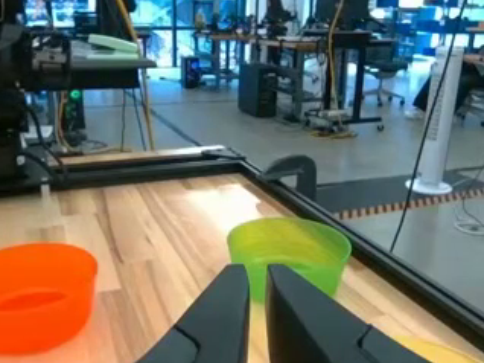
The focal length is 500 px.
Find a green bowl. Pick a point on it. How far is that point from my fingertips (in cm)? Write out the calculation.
Where the fingertips would meet: at (264, 284), depth ≈ 10.9 cm
Green bowl: at (291, 241), depth ≈ 52.0 cm
Ahead = object depth - fingertip depth = 52.0 - 10.9 = 41.1 cm
Right of the fingertips ≈ 6.8 cm
Down from the fingertips ≈ 2.6 cm
Straight-line distance = √(ahead² + right² + down²) = √(41.1² + 6.8² + 2.6²) = 41.7 cm
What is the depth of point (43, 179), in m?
0.71
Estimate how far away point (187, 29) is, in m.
5.36
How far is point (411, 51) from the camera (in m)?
4.89
